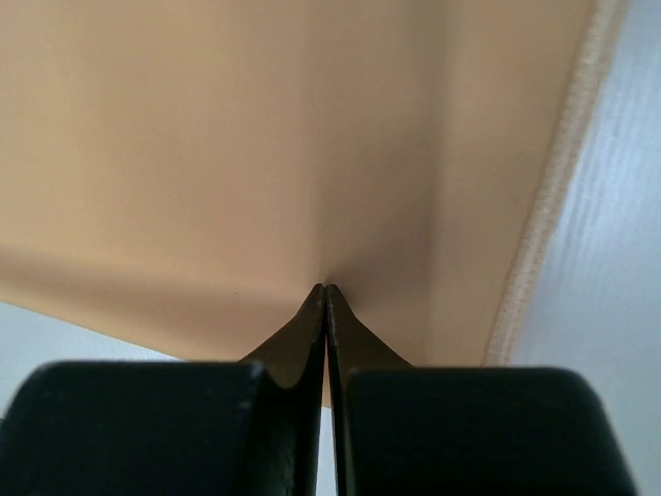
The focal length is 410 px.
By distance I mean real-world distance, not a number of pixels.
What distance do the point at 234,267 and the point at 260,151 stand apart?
0.049 meters

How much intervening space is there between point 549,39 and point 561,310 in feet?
0.271

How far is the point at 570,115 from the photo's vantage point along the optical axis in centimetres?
11.0

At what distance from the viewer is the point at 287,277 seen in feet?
0.511

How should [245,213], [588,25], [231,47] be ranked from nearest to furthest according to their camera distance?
[588,25] < [231,47] < [245,213]

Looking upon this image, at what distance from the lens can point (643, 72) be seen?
102 millimetres

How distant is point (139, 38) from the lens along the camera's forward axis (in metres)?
0.138

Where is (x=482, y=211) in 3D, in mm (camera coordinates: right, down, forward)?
(47, -11, 126)

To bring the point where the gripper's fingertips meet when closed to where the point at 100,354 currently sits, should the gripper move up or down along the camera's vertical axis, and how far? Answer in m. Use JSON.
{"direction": "down", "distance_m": 0.040}

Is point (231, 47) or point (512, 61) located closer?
point (512, 61)

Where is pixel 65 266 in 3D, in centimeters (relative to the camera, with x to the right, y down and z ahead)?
(-12.7, 1.0, 19.2)

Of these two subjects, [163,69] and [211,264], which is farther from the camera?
[211,264]

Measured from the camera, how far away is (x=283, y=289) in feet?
0.520

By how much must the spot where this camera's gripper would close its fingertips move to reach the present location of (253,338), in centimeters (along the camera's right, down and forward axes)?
(-3.1, 2.2, 2.3)

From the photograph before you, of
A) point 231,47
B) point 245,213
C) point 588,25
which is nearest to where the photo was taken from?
point 588,25

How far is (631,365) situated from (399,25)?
132 millimetres

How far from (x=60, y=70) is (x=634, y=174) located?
19.7 cm

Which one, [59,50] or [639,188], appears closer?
[639,188]

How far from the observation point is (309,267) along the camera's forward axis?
0.151 meters

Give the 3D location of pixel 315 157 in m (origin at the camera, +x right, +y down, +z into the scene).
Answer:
(-0.006, -0.029, 0.135)

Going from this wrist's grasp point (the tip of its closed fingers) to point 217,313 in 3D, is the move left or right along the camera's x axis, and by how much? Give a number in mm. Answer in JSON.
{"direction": "left", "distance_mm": 47}

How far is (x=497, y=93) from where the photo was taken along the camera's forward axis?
0.113 meters

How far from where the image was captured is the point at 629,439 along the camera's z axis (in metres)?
0.145

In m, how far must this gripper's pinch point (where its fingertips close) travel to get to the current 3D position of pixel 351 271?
0.013

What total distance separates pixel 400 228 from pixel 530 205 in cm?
4.0

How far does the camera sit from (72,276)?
0.193 meters

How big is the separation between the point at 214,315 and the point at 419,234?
0.096 metres
